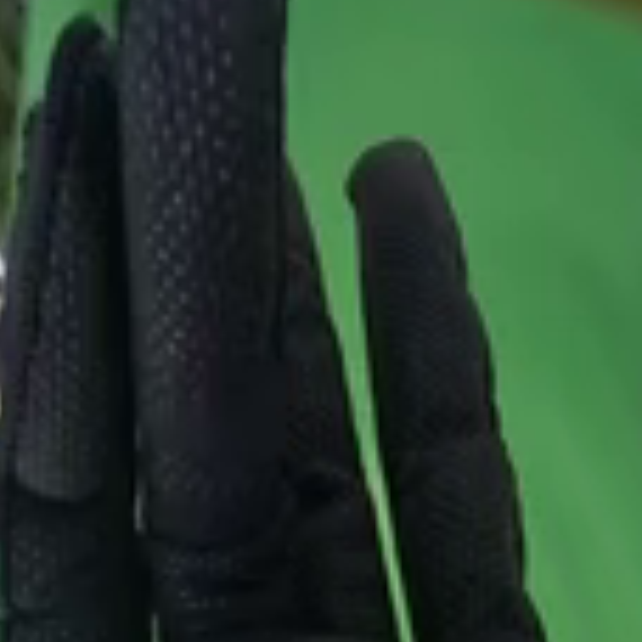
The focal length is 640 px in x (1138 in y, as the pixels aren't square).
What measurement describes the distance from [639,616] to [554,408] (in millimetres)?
231

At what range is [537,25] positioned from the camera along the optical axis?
1107 millimetres

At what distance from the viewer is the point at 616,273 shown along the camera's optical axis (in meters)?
1.07

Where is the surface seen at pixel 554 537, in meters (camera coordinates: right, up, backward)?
(0.391, -0.206, -1.080)

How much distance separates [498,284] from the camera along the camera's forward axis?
111.0cm

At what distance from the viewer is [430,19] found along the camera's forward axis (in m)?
1.14

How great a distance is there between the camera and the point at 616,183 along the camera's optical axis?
1.07 meters

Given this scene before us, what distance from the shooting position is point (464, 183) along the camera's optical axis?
3.694 feet

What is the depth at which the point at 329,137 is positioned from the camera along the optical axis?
1157mm

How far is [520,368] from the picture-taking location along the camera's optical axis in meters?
1.10

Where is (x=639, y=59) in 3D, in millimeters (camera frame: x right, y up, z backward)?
(518, 240, -1066)

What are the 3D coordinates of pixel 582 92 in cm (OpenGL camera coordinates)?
(43.5, 21.4, -108.5)

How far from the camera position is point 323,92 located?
3.800ft
